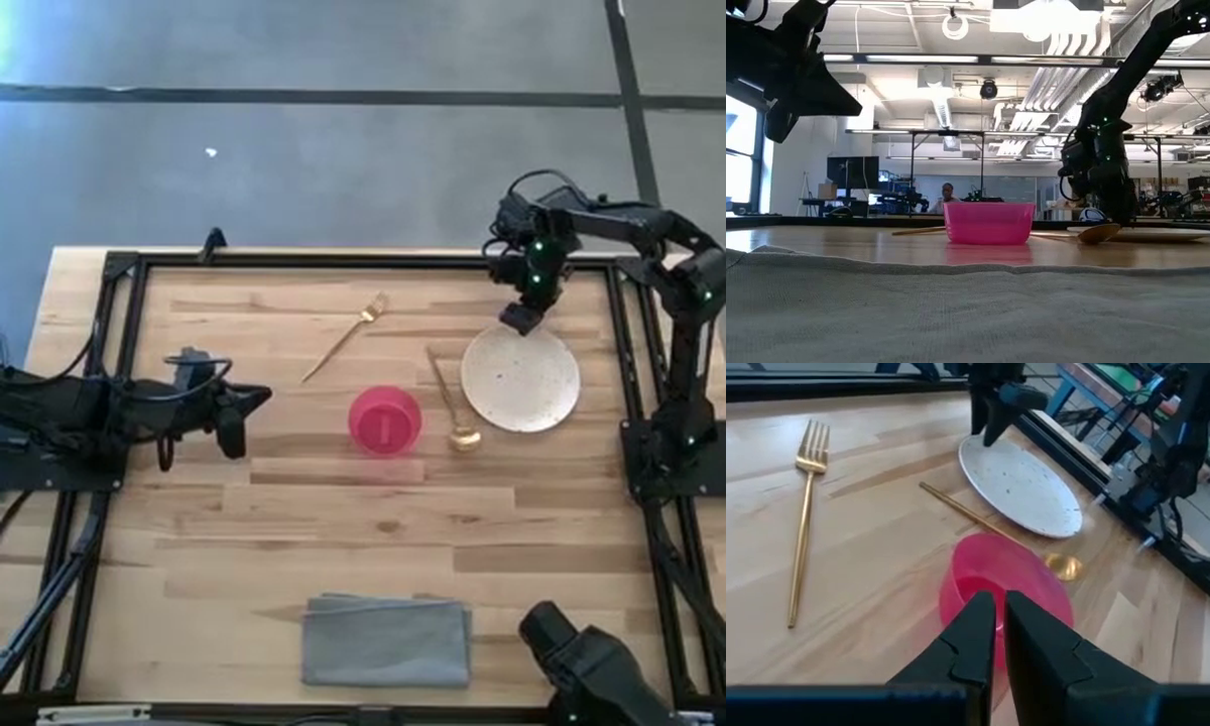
the bowl at pixel (x=1003, y=581) depth along approach from the gripper tips: 24.5 cm
